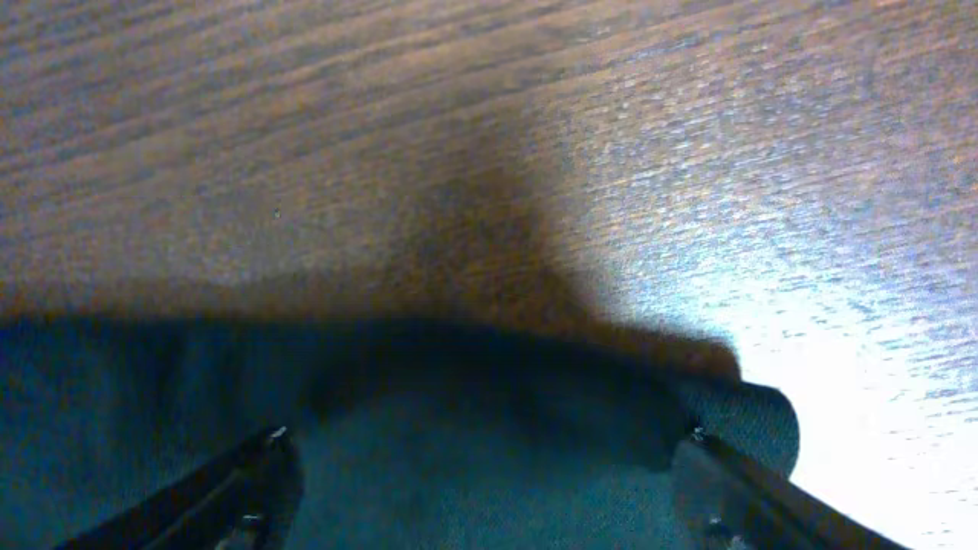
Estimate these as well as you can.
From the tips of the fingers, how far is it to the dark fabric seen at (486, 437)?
10 mm
